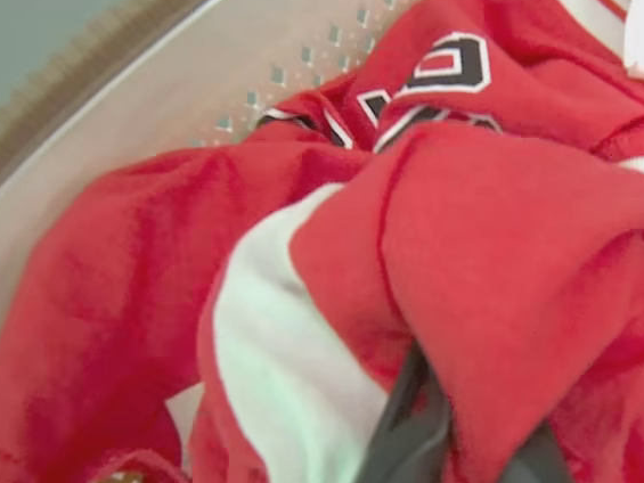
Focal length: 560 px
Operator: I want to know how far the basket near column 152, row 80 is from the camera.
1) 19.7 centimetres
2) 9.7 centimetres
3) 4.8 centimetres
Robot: 1
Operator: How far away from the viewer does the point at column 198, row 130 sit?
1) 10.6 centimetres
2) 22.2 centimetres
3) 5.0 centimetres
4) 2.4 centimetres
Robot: 2
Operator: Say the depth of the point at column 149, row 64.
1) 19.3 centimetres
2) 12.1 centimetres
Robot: 1
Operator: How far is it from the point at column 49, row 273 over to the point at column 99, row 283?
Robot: 1.4 centimetres.
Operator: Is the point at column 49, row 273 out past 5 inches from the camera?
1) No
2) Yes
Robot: 2
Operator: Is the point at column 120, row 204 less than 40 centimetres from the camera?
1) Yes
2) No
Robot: 1
